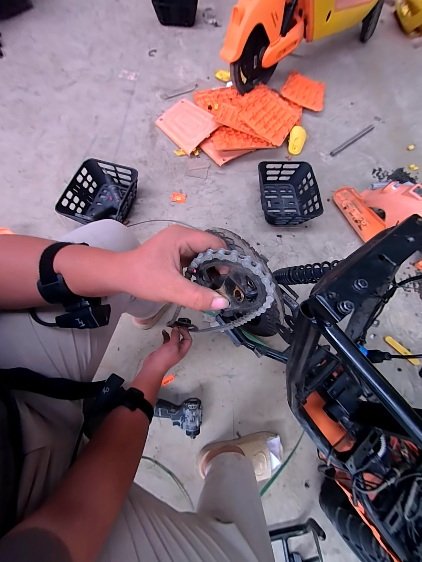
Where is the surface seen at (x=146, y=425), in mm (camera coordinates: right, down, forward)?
(-116, 261, 356)

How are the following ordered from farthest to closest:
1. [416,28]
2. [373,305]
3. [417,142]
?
1. [416,28]
2. [417,142]
3. [373,305]

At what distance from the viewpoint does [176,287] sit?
18.6cm

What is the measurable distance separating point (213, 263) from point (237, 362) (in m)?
0.670

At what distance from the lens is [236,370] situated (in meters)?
0.757

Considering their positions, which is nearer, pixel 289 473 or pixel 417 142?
pixel 289 473

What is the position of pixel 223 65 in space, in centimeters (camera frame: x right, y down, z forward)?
(8.2, -144.8, 132.2)

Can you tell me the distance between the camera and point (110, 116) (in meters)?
1.121

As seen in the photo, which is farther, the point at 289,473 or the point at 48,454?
the point at 289,473

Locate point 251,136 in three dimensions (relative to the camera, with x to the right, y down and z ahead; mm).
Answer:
(219, -782, 1068)

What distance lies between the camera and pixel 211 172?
1051 mm

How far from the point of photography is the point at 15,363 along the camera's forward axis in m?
0.297

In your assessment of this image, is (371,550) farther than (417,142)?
No

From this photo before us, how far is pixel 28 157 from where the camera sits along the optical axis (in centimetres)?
102.3

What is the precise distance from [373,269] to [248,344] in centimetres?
38.5

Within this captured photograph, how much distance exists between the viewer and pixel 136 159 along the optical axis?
1.045m

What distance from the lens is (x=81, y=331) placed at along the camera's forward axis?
1.099ft

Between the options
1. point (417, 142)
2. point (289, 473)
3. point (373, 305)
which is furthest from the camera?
point (417, 142)

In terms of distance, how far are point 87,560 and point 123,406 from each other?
169mm

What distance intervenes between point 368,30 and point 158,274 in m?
2.515

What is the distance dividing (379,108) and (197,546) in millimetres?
2116

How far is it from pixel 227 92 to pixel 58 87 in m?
1.051

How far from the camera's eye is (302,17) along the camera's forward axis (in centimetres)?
106.1
